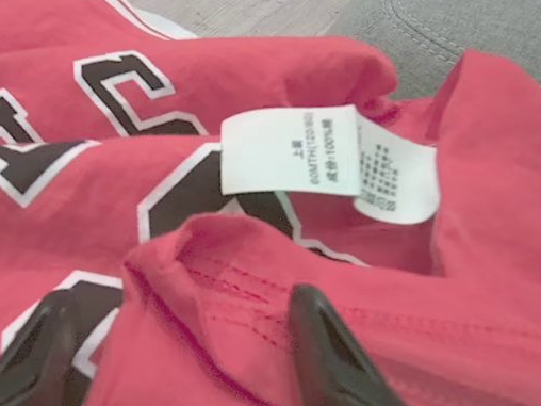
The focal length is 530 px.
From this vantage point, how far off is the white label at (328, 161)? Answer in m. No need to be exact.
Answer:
The white label at (328, 161) sits about 0.14 m away.
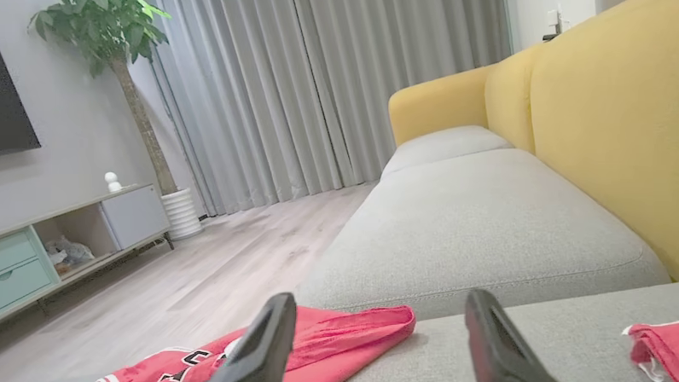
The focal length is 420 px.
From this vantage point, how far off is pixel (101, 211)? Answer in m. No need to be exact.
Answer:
Pixel (101, 211) sits about 2.58 m away.
